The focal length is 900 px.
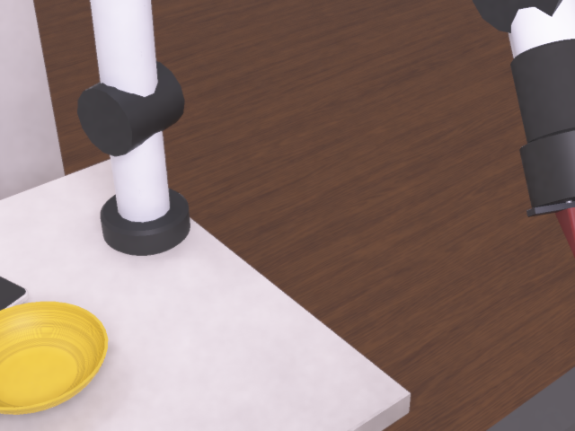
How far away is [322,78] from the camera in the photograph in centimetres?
341.4

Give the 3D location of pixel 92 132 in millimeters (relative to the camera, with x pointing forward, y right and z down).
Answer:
(955, -207, -89)

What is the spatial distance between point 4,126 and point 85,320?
53.3 cm

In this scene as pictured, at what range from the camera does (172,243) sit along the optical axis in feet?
3.355

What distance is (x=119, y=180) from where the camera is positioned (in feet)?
3.255

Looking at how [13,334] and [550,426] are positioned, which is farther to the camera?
[13,334]

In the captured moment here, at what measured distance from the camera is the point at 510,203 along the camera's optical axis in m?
2.699

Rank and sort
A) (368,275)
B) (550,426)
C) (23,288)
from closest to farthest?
(550,426), (23,288), (368,275)

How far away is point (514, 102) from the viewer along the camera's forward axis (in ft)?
10.604

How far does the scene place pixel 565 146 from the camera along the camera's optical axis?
2.346 feet

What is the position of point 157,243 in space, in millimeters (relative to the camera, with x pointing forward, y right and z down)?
(1010, -146, 32)

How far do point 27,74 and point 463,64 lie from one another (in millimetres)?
2476

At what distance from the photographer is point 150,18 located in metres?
0.901

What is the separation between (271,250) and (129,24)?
1.668 metres

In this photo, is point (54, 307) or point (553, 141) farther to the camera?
point (54, 307)

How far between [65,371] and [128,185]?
0.225 metres

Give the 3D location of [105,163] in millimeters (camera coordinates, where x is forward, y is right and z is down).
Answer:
(1187, -241, -69)

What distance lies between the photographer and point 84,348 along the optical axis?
879 millimetres

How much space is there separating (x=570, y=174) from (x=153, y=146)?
453mm

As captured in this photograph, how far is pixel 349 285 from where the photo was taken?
2.385 m

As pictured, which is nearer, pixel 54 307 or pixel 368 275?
pixel 54 307

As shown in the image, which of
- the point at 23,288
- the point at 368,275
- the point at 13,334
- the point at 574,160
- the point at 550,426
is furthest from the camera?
the point at 368,275

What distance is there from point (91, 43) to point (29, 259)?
2.847m
